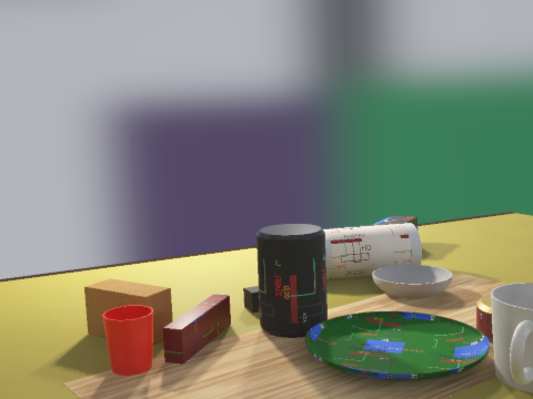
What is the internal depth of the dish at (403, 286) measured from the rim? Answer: around 2.1 centimetres
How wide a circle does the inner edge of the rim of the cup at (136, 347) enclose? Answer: around 4.4 centimetres
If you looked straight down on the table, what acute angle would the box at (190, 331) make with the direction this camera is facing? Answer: around 20°
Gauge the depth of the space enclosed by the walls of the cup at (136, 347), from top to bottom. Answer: around 4.8 centimetres
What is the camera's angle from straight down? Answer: around 82°
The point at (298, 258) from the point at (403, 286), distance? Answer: around 18.4 centimetres
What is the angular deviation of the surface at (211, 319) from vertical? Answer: around 0°
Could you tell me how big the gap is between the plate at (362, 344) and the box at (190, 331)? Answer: around 10.3 centimetres
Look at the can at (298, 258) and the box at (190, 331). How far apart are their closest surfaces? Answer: around 3.5 centimetres
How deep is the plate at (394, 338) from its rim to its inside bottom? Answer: around 1.3 centimetres
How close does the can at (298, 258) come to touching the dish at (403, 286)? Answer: around 11.0 centimetres
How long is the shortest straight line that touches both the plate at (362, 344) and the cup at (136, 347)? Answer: around 14.6 centimetres
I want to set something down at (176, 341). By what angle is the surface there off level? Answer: around 90°
